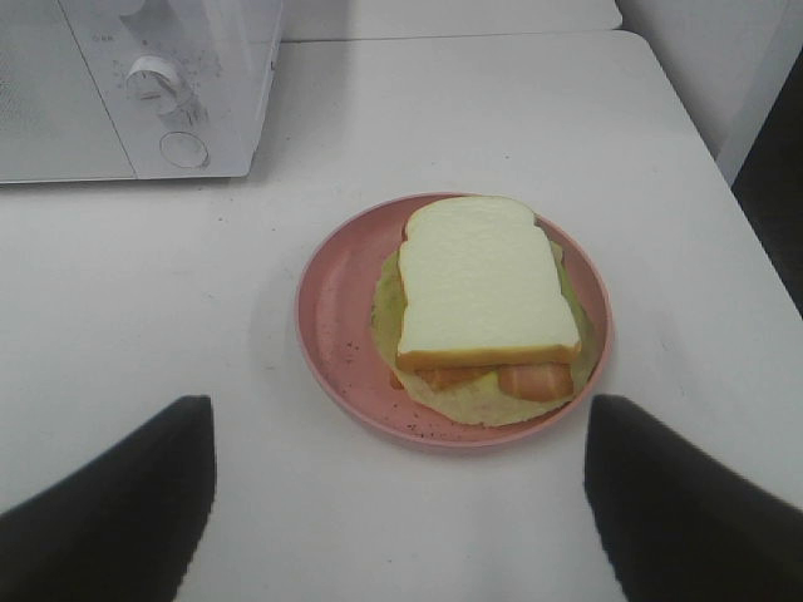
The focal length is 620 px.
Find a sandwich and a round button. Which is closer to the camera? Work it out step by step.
Sandwich: at (483, 332), depth ≈ 36.8 cm
Round button: at (182, 149), depth ≈ 50.0 cm
Comparison: 36.8 < 50.0
Closer: sandwich
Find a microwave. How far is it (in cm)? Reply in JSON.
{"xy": [121, 88], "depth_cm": 45.9}
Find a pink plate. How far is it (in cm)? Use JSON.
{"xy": [341, 275], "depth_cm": 45.8}
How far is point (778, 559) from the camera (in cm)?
6.7
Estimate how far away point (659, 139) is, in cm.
57.1
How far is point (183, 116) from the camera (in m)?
0.477
